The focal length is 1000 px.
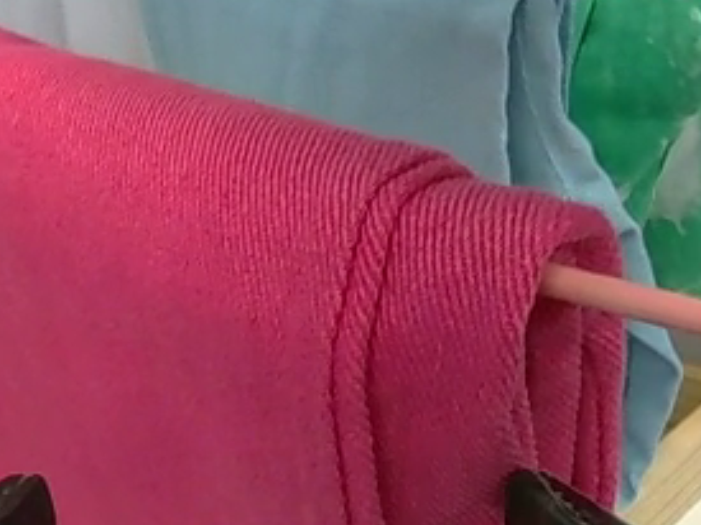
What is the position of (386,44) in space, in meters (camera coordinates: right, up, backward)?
(0.013, 0.087, -0.416)

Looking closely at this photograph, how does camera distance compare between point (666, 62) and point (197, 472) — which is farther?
point (666, 62)

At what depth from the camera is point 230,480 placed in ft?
0.52

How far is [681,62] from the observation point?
16.95 inches

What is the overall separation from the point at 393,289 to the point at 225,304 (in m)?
0.03

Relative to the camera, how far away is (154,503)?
0.581 ft

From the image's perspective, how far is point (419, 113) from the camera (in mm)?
409

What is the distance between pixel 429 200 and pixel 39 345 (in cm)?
9.1

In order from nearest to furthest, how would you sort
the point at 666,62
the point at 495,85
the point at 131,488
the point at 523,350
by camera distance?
the point at 523,350, the point at 131,488, the point at 495,85, the point at 666,62

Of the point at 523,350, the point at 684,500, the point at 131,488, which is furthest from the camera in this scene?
the point at 684,500

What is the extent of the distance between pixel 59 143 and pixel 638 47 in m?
0.31

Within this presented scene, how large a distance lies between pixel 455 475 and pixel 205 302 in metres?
0.05

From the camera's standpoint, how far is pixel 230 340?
14.9 centimetres

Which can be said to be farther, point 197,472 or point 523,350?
point 197,472

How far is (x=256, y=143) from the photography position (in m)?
0.15

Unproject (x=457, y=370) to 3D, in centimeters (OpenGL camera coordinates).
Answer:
(1.4, -1.4, -13.0)

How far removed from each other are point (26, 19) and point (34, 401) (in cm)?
47.6

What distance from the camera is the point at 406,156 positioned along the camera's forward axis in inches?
5.63

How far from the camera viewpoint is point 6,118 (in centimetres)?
18.6

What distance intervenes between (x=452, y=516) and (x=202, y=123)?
7.4cm

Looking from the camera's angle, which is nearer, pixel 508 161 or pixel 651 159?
pixel 508 161

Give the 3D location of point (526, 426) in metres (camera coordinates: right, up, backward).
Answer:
(0.023, -0.022, -0.131)

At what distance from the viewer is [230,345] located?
149 mm
